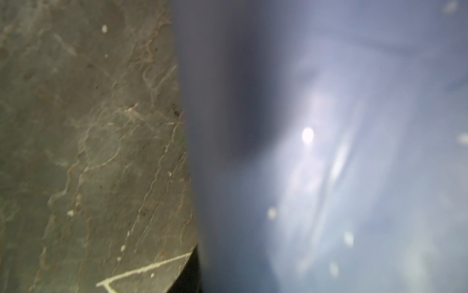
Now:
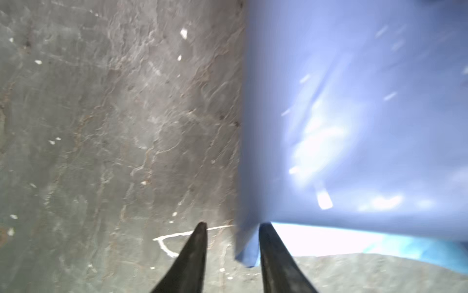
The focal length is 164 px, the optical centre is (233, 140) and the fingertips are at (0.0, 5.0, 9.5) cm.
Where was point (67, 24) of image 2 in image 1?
out of view
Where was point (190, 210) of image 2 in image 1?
[143, 240]
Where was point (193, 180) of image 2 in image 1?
[145, 201]
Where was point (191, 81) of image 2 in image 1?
[127, 64]
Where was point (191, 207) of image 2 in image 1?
[146, 235]
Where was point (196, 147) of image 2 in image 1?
[144, 156]
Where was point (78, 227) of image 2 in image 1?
out of view
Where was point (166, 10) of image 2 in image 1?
out of view
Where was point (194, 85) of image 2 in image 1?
[131, 70]
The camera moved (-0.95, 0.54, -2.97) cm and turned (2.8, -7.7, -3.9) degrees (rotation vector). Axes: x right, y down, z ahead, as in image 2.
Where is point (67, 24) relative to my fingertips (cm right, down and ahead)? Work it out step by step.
Match in image 1: out of view, so can't triangulate
Depth by eye ≈ 12.3 cm
Right of the camera ≈ -12.5 cm
Down from the camera ≈ -8.2 cm
From the fingertips = (right, down, depth) - fingertips = (-12.5, -8.2, 12.3) - (0.0, 5.0, 9.5) = (-12.5, -13.2, 2.8) cm
Would closing now pinch that exact spot? no
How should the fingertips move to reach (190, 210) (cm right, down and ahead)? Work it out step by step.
Match in image 1: (143, 240)
Lens distortion: small
Without the rotation = (143, 240) rotated by (-2.8, 7.7, 3.9) degrees = (161, 239)
Parallax in x = 161 - 190 = -29 px
Pixels from centre = 161 - 233 = -72 px
Depth = (focal length * move right - pixels from centre * move ahead) / parallax = (164 * (-0.95) - (-72) * (-2.97)) / (-29) = (-155.8 - 213.84) / (-29) = -369.64 / (-29) = 12.7 cm
Right of the camera ≈ -3.4 cm
Down from the camera ≈ 5.1 cm
From the fingertips = (right, down, depth) - fingertips = (-3.4, 5.1, 12.7) - (0.0, 5.0, 9.5) = (-3.4, 0.1, 3.2) cm
Would closing now pinch that exact spot? no
